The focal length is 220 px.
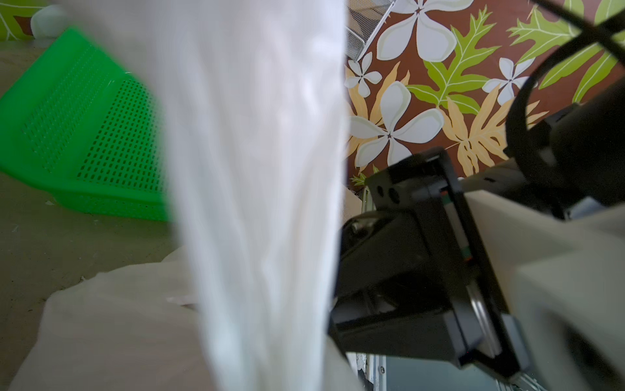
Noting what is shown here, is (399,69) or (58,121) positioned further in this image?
(399,69)

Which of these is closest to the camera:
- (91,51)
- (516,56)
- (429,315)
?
(429,315)

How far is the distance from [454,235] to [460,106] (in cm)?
61.6

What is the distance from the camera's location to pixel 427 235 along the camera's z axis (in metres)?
0.093

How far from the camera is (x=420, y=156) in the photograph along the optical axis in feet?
0.338

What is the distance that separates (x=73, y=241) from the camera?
257mm

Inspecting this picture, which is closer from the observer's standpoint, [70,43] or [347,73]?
[70,43]

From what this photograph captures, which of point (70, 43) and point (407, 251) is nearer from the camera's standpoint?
point (407, 251)

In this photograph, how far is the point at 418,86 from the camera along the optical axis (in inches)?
22.47

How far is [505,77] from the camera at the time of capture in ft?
1.686

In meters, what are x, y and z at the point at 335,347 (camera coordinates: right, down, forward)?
(0.009, 0.049, 0.075)

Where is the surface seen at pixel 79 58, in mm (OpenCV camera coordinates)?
(-320, -174, 304)

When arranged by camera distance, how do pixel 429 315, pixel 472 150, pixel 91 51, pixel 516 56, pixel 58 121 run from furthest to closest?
pixel 472 150 > pixel 516 56 > pixel 91 51 > pixel 58 121 > pixel 429 315

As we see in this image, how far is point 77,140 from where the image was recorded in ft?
1.009

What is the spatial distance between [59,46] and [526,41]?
0.820m

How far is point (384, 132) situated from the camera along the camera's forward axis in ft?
2.146

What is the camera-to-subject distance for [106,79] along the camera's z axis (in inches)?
15.01

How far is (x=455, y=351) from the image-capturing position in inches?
3.59

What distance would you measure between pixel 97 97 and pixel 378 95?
1.973 feet

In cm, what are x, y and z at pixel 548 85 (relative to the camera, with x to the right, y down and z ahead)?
(55.1, -23.1, 50.5)

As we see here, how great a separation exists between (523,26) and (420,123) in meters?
0.253

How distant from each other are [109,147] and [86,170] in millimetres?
50

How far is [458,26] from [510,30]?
0.102m
